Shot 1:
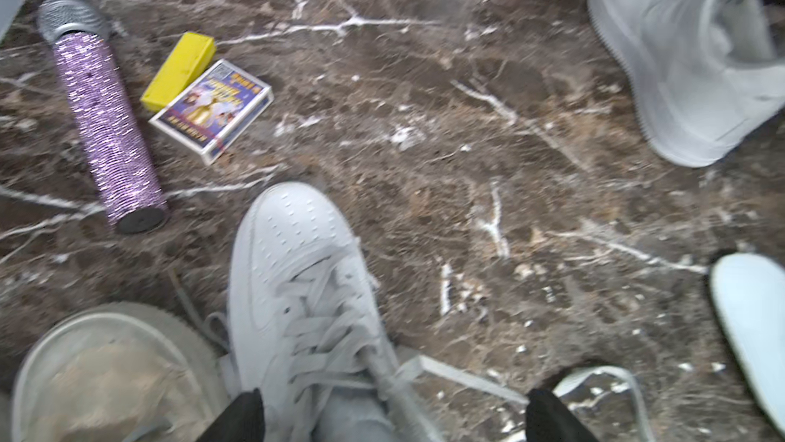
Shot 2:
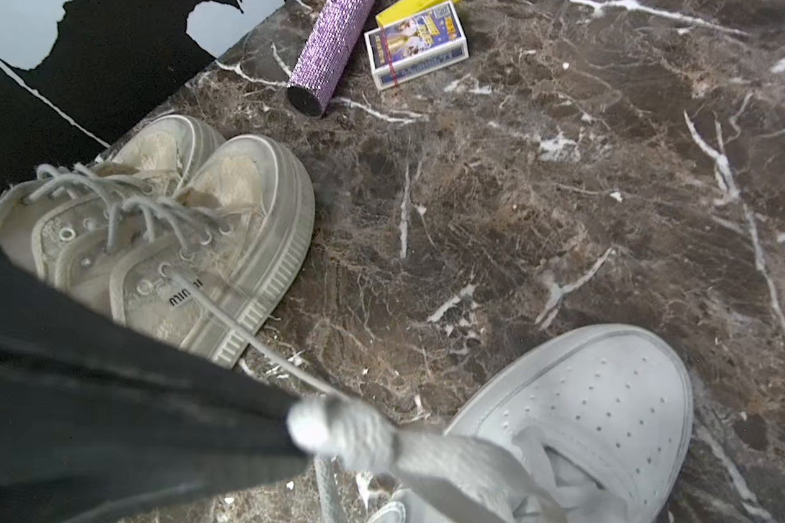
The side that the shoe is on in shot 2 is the right.
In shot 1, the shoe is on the right.
